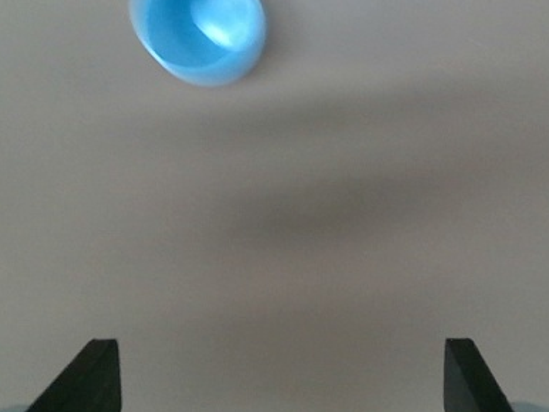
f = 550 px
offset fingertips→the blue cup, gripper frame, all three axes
Left: 8.2 cm / up: 13.4 cm / forward: 27.1 cm

